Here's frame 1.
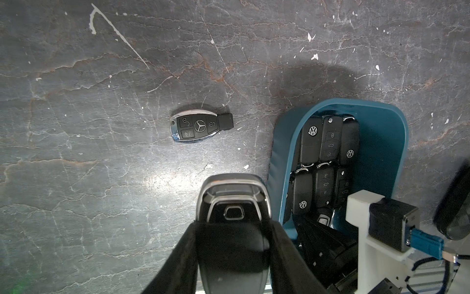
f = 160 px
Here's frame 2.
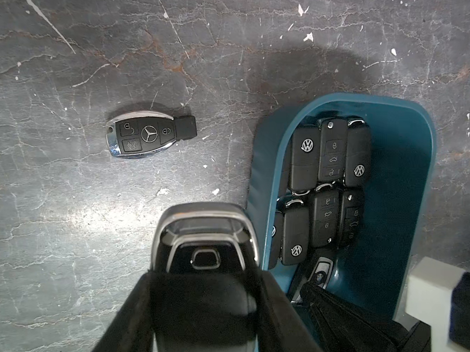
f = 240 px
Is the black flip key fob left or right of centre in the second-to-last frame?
right
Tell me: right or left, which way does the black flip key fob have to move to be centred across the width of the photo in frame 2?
left
